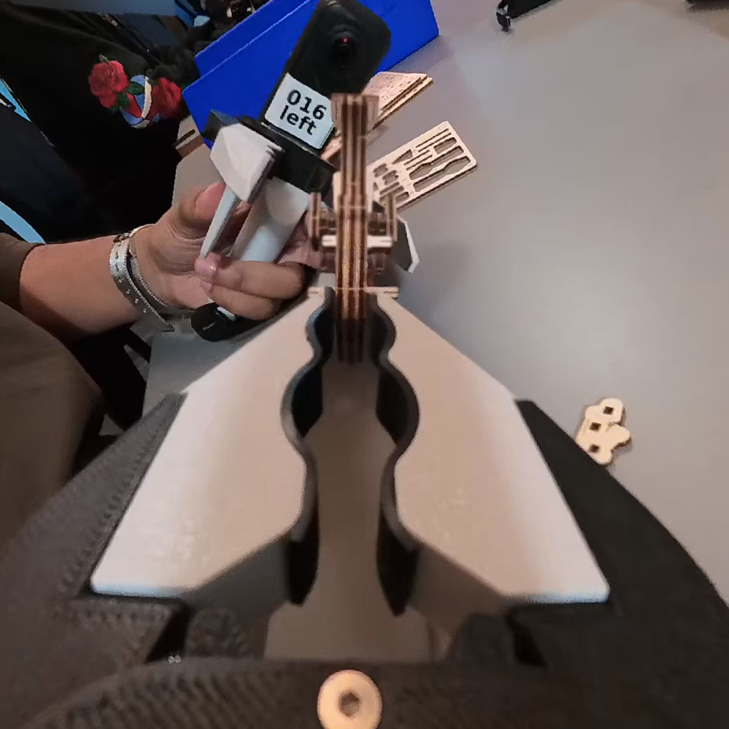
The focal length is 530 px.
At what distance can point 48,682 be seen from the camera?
56mm

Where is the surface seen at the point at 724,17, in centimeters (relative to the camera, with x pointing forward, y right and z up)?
(31.8, 22.1, 21.3)

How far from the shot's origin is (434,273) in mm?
301

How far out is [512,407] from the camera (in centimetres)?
9.4

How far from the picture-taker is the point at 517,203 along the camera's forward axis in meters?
0.304

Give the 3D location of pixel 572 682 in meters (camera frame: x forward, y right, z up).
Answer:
(0.057, 0.022, -0.033)

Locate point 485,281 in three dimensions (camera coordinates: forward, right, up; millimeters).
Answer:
(275, 63, 44)

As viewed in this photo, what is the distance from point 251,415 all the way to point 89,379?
299 millimetres

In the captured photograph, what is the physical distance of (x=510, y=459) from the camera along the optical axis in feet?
0.273

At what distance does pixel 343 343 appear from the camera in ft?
0.498

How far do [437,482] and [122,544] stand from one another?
44 mm

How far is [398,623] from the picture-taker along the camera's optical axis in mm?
187

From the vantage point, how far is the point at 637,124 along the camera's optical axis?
295 mm

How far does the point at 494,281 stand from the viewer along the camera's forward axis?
0.892 feet
